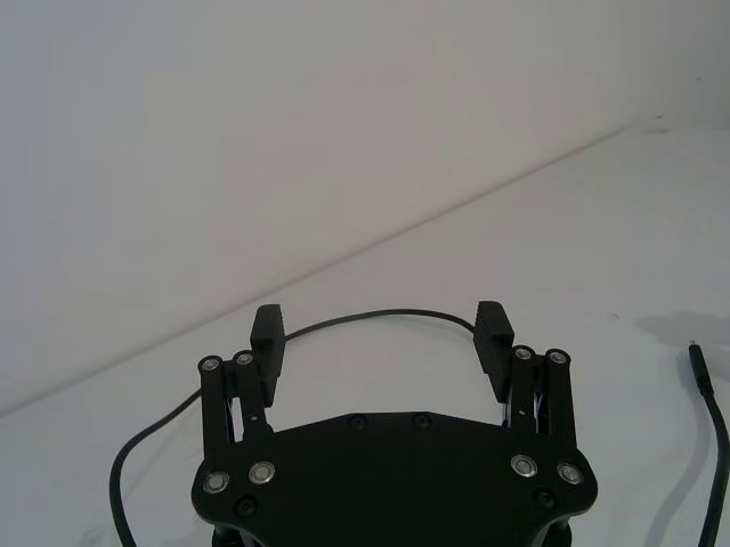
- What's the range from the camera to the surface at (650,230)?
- 43.3 cm.
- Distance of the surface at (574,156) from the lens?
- 61.4 cm.
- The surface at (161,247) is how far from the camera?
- 35.8 cm.
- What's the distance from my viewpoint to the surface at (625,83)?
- 58.6 cm.
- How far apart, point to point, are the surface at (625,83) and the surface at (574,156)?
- 10.9 cm.
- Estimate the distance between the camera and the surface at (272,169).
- 38.2 cm.
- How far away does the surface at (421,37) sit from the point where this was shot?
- 40.4 cm.
